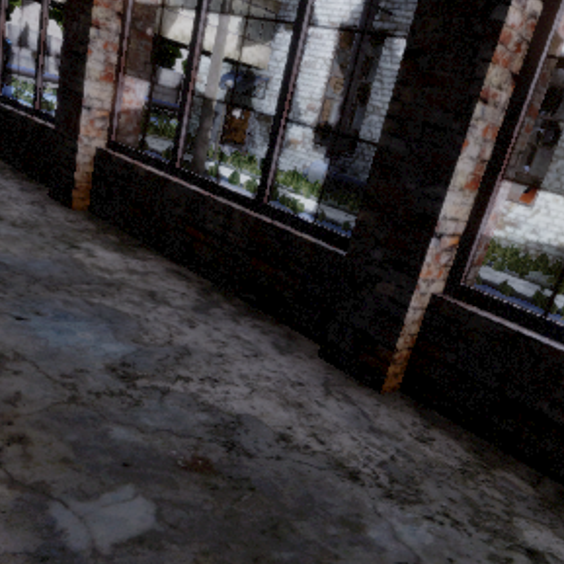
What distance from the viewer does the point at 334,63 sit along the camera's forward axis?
3093 cm

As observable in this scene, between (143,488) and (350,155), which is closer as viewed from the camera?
(143,488)

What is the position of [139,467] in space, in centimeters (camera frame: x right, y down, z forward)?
(-61, 80, 257)

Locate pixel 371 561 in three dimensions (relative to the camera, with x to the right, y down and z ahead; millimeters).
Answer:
(354, 1106, 2312)

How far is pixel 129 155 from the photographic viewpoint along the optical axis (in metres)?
6.80

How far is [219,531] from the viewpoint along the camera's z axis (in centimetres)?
227

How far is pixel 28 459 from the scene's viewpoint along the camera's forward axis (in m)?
2.44

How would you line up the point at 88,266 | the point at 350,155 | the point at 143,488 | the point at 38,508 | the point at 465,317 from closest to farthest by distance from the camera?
1. the point at 38,508
2. the point at 143,488
3. the point at 465,317
4. the point at 88,266
5. the point at 350,155

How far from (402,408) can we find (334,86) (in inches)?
1201

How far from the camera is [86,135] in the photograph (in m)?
6.96

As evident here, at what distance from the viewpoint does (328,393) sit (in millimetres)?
3844

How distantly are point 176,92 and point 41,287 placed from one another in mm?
56053

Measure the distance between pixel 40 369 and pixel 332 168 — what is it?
26.6 metres

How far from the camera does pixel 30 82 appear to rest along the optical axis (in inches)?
1947

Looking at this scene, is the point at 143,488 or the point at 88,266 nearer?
the point at 143,488

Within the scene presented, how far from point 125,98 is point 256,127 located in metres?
27.9

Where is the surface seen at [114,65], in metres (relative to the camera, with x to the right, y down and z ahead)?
(-1.74, -2.16, 6.95)

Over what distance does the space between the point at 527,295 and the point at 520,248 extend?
781 centimetres

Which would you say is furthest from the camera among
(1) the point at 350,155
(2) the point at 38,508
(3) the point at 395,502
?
(1) the point at 350,155

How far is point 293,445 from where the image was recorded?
308 centimetres

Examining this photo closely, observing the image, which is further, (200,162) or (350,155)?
(350,155)

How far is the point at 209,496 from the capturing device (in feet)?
8.15

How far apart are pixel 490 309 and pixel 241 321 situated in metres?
1.86
